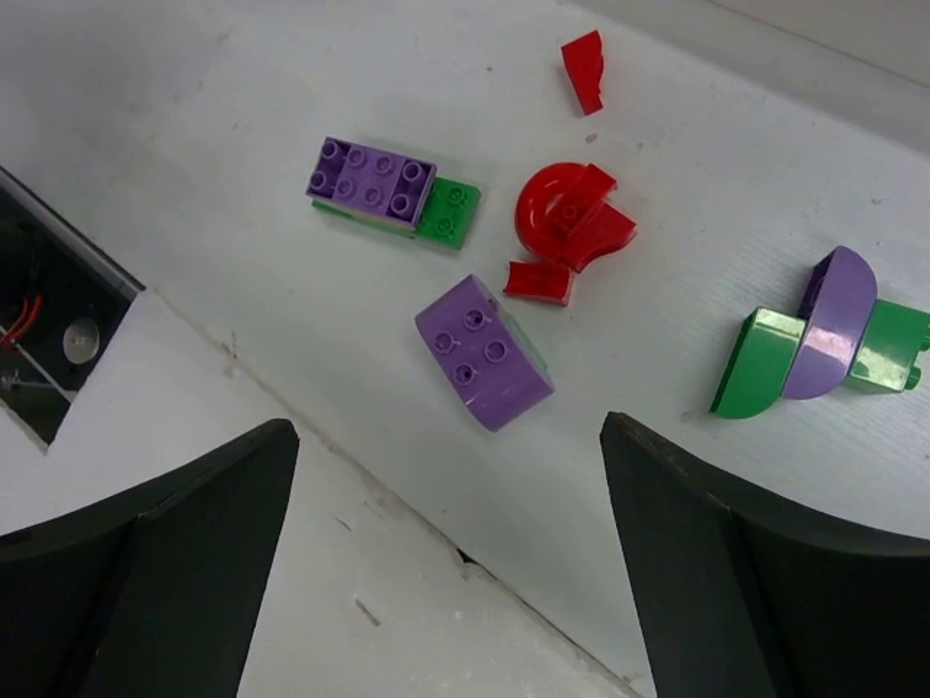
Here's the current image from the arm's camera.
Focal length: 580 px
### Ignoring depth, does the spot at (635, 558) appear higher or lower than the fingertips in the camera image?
lower

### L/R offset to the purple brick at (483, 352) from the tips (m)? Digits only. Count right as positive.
+0.012

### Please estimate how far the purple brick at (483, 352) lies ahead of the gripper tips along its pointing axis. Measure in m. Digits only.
0.066

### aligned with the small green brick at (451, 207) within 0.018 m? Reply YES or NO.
NO

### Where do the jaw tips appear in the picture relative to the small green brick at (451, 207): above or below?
below

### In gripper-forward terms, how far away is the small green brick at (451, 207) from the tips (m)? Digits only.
0.157

